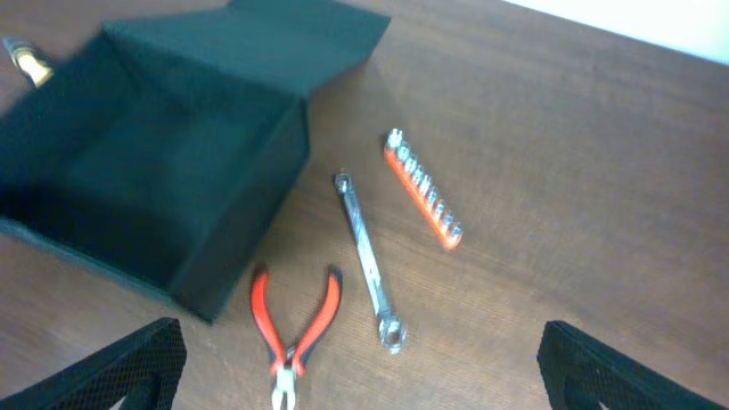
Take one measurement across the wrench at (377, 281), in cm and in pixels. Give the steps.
Real span ≈ 16.4 cm
Edge pixels: (346, 173), (398, 352)
Span in pixels = √((398 - 346)² + (352 - 173)²) = 186 px
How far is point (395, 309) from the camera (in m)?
0.302
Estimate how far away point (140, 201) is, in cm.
33.0
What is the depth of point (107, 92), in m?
0.348
